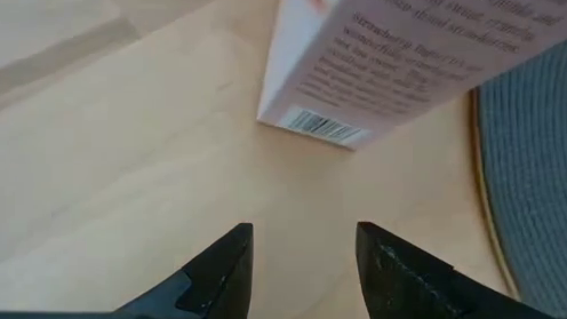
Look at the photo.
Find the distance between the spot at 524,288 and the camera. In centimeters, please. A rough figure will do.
I'd say 19 cm.
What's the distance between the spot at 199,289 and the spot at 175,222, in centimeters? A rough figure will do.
approx 9 cm
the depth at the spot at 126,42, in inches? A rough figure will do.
That's 6 in.
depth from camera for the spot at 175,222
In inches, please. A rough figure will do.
It's 6 in away.
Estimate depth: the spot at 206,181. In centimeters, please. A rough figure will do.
Looks like 16 cm.
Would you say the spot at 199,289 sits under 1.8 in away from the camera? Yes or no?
No.
